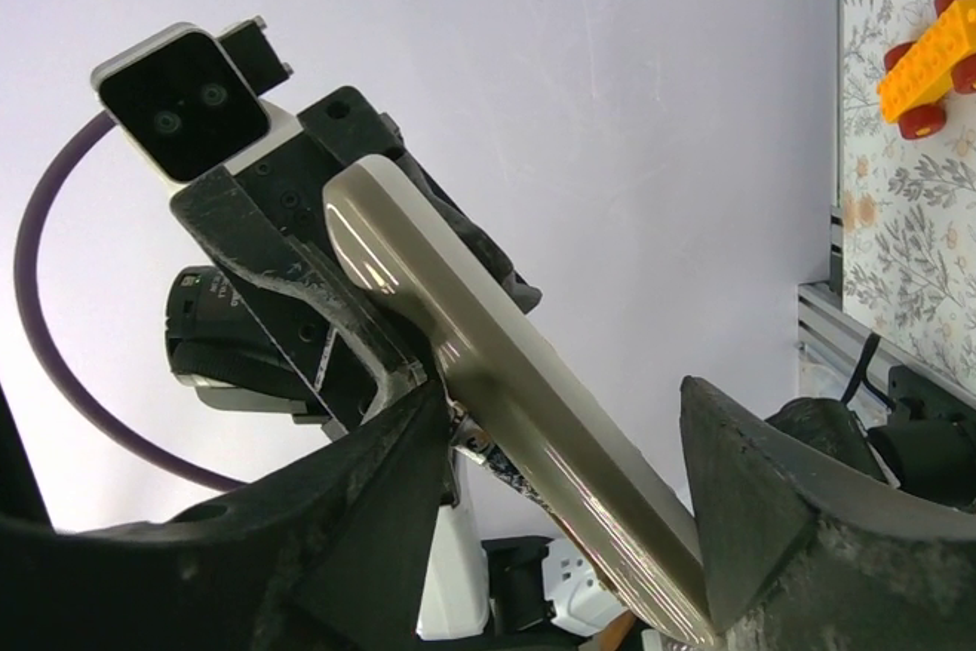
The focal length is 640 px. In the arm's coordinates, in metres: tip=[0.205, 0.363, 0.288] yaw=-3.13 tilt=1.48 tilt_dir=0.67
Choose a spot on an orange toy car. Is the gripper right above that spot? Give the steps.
Orange toy car: pixel (957, 58)
Spot straight below the gripper: right of the image
Offset right in the image: about -0.148 m
Offset up in the image: about -0.218 m
Image right, in the arm's axes = (cos(yaw), sin(yaw)) = (cos(-3.13), sin(-3.13)) = (-1.000, -0.012)
Image up, in the arm's axes = (-sin(yaw), cos(yaw)) = (0.012, -1.000)
Move = offset right * image right + offset up * image up = -0.148 * (-1.000, -0.012) + (-0.218) * (0.012, -1.000) = (0.145, 0.220) m
Target = tip + move = (0.205, 0.363) + (0.145, 0.220) = (0.350, 0.583) m
Distance to move = sqrt(0.145^2 + 0.220^2) = 0.263 m
Lined up (within 0.02 m)? 0.263 >= 0.02, so no
